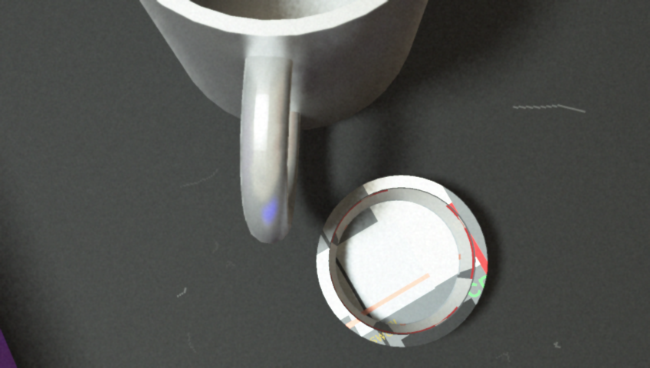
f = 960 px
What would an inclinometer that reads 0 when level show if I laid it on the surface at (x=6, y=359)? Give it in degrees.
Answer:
79 deg
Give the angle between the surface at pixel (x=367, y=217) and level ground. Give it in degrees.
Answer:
0 deg
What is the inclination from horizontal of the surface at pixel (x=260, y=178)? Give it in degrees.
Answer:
44 deg
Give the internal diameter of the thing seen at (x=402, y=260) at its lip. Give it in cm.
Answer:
4 cm
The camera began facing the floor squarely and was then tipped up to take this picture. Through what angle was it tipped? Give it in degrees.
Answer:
6 deg
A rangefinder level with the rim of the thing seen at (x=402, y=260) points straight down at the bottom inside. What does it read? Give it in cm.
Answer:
2 cm
